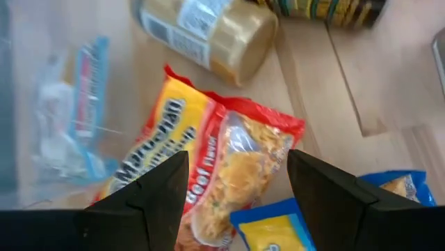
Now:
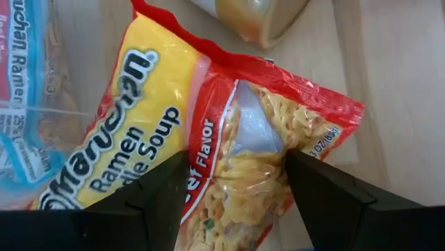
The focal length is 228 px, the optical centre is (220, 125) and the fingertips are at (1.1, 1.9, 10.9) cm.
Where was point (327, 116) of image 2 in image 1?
[284, 130]
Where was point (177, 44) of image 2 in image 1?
[195, 95]
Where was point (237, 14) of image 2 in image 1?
[221, 70]
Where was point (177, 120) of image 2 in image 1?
[193, 135]
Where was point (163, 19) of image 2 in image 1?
[186, 82]
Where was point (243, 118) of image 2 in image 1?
[234, 134]
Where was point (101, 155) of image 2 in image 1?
[146, 154]
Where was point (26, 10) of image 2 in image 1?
[99, 74]
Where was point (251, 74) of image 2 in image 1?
[237, 108]
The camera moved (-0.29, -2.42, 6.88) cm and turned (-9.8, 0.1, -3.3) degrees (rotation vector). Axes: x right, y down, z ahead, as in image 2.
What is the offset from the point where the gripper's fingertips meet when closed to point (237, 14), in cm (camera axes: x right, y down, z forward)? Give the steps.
In image 1: (221, 70)
Lens distortion: small
With the camera's turn undone = (221, 70) rotated by (9.8, -0.1, 3.3) degrees = (225, 27)
Disparity in y = 27 - 14 = 13 px
Pixels from centre = 27 - 125 = -98 px
Depth = (focal length × move down - pixels from centre × move ahead) / disparity = (228 × (-2.42) - (-98) × 6.88) / 13 = (-551.76 - (-674.24)) / 13 = 122.48 / 13 = 9.4 cm
Right of the camera = (x - centre x) × depth / focal length = (237 - 220) × 9.4 / 228 = 0.7 cm
Down from the camera = (y - centre y) × depth / focal length = (14 - 125) × 9.4 / 228 = -4.6 cm
Offset = (right, down, depth) - fingertips = (0.7, -4.6, 9.4) - (1.1, 1.9, 10.9) = (-0.4, -6.5, -1.5) cm
Between the fingers? no
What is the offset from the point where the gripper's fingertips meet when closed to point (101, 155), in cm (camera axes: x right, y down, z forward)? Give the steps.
In image 1: (146, 154)
Lens distortion: small
With the camera's turn undone = (146, 154) rotated by (9.8, -0.1, 3.3) degrees = (146, 111)
Disparity in x = 146 - 101 = 45 px
Pixels from centre = 146 - 220 = -74 px
Depth = (focal length × move right - pixels from centre × move ahead) / disparity = (228 × (-0.29) - (-74) × 6.88) / 45 = (-66.12 - (-509.12)) / 45 = 443 / 45 = 9.8 cm
Right of the camera = (x - centre x) × depth / focal length = (101 - 220) × 9.8 / 228 = -5.1 cm
Down from the camera = (y - centre y) × depth / focal length = (155 - 125) × 9.8 / 228 = 1.3 cm
Offset = (right, down, depth) - fingertips = (-5.1, 1.3, 9.8) - (1.1, 1.9, 10.9) = (-6.2, -0.6, -1.1) cm
Between the fingers? no
